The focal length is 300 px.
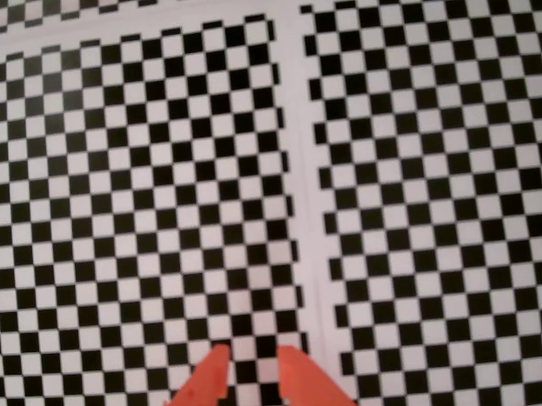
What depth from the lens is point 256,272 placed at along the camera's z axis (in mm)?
88

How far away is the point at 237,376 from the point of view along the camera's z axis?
0.087 metres

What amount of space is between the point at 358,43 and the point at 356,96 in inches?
0.63

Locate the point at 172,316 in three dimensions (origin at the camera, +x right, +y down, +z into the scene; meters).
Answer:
(-0.029, 0.034, 0.088)

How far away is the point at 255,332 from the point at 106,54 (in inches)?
3.75

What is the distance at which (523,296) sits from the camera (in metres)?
0.085

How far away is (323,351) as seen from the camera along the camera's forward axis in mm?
86

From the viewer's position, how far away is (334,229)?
88 mm

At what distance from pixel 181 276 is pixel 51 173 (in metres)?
0.051

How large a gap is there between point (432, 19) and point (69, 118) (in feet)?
0.371

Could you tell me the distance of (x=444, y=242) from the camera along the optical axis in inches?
3.41

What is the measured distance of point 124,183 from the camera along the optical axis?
91 millimetres

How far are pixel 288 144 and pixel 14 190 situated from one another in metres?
0.086

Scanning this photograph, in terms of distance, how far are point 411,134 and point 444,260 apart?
0.037 m

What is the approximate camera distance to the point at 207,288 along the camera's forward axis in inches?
3.48

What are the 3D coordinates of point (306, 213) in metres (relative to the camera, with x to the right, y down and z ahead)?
(0.010, 0.003, 0.088)

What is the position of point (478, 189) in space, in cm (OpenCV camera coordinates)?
(5.9, -0.4, 8.7)

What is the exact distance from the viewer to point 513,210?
3.40 inches
